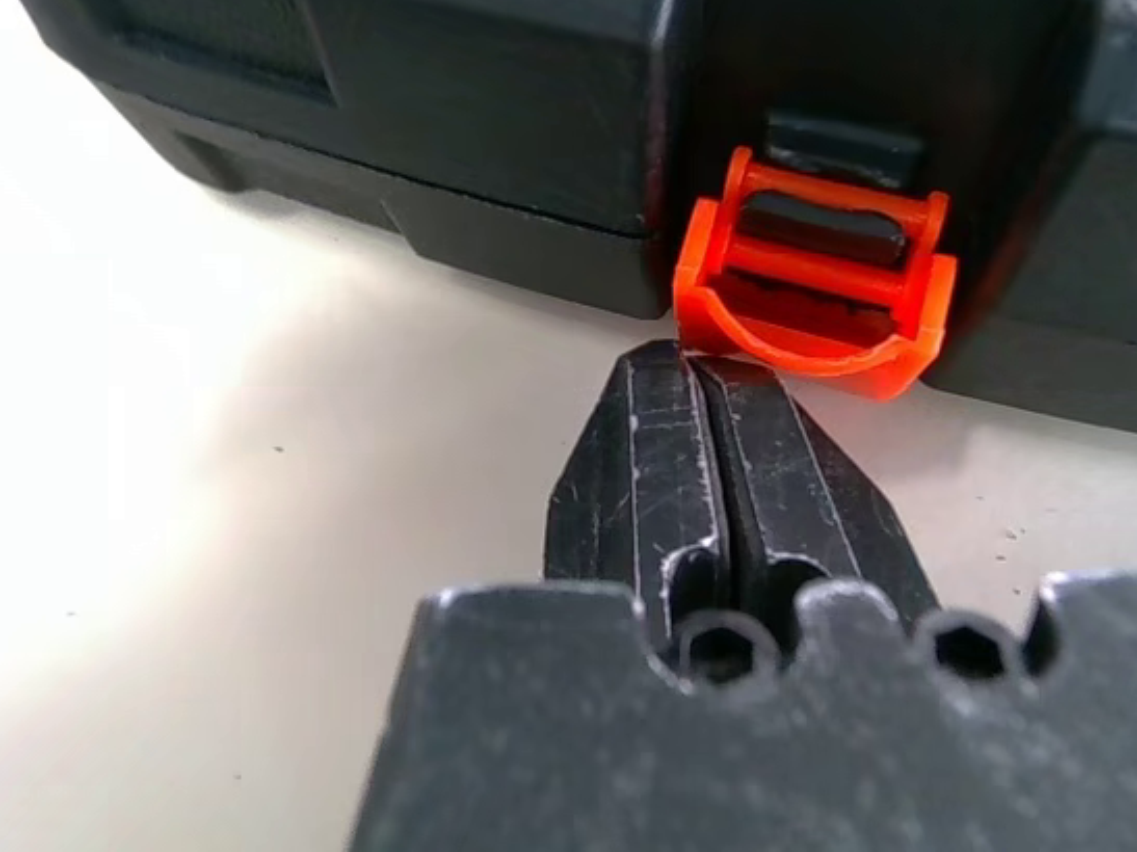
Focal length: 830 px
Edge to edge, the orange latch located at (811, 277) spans 29 mm.
